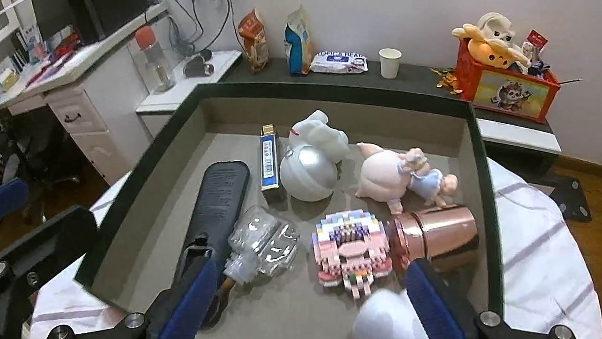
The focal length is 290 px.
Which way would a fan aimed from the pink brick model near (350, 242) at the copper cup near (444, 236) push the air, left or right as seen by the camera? right
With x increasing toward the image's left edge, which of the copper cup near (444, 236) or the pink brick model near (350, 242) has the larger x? the pink brick model
